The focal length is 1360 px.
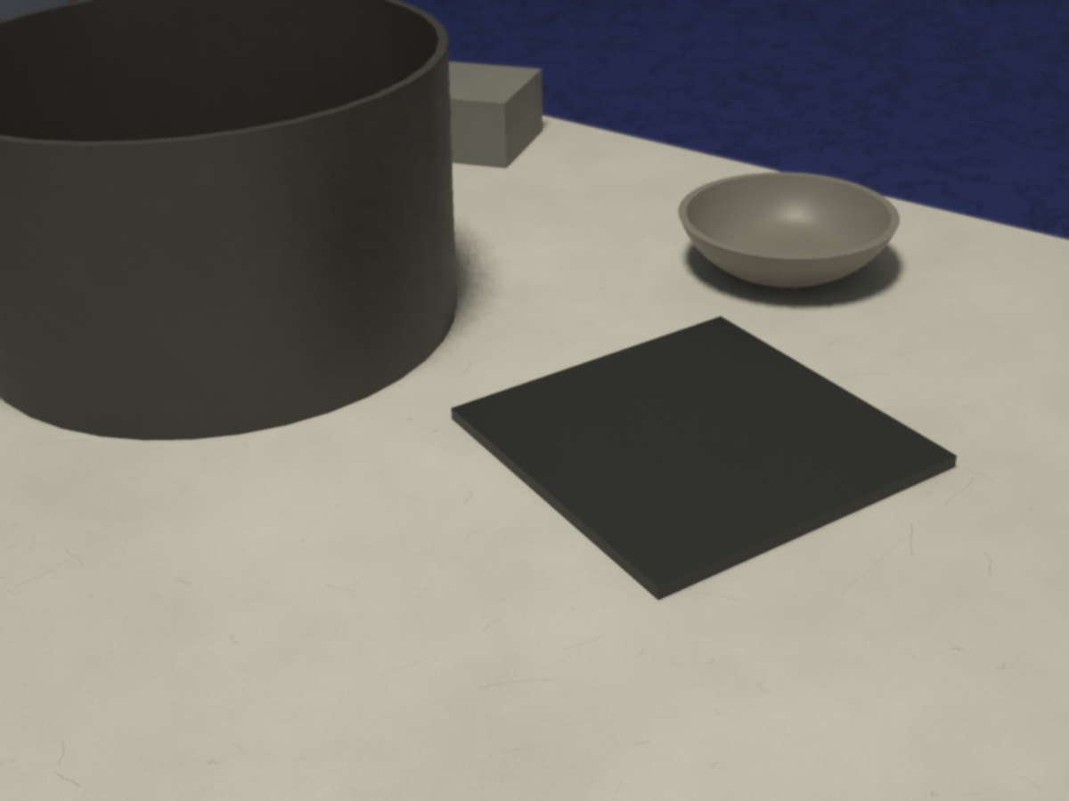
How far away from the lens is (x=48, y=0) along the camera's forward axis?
3.587m

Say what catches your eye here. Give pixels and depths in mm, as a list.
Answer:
- bowl (787, 226): 525 mm

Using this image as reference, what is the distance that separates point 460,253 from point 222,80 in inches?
4.43

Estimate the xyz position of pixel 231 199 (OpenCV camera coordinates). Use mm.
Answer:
(-84, -55, 377)

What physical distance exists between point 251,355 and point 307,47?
0.162 meters

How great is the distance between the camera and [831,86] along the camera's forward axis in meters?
3.328

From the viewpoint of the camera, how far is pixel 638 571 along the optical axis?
34.7 cm

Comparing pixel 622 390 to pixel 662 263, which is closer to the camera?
pixel 622 390

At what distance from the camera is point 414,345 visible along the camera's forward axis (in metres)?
0.444

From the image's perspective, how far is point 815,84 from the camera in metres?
3.349

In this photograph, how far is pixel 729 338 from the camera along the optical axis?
1.480 ft

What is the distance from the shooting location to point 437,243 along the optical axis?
1.454ft

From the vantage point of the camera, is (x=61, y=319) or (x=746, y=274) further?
(x=746, y=274)

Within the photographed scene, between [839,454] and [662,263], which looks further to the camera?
[662,263]

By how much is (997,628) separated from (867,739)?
0.053m

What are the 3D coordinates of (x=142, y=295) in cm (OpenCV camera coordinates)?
(-11.1, -3.0, 38.7)

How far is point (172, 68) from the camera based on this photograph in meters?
0.517

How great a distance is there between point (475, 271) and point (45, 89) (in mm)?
168
